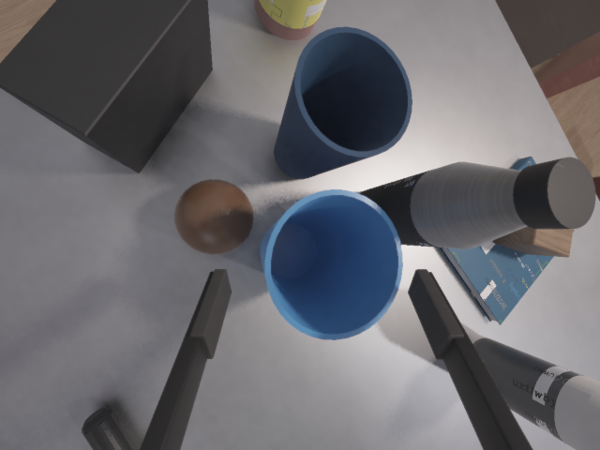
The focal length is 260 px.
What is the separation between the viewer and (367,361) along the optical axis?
0.855 ft

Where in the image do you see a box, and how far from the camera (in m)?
(113,70), 0.131 m

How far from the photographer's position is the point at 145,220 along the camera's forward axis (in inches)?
8.24

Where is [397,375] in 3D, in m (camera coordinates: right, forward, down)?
(0.102, 0.270, 0.156)

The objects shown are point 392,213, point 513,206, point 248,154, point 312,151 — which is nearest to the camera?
point 513,206

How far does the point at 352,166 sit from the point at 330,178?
28 mm

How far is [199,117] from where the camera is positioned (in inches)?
8.78

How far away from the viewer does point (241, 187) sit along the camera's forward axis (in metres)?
0.231

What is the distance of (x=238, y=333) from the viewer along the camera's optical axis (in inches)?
8.93

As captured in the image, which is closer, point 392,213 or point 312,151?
point 312,151

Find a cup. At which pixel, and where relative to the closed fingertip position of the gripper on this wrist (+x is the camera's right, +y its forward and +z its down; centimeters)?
(333, 264), offset (1.7, 7.5, 0.3)

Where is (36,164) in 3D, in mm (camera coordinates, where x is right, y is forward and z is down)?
(-193, 190, -44)

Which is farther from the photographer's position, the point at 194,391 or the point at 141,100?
the point at 141,100

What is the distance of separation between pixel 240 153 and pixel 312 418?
9.99 inches

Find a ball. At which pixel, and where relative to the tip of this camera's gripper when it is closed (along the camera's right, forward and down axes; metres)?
[214,217], offset (-0.067, 0.033, -0.035)

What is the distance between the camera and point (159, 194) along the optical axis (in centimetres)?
21.3

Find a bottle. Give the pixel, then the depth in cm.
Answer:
(486, 202), 12.7 cm

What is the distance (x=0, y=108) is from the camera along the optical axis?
18.6 centimetres

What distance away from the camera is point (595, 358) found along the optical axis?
1.176 ft

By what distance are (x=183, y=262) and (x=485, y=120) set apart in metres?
0.371

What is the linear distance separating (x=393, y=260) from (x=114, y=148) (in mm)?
179

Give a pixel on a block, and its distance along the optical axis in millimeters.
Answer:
(538,241), 258 millimeters
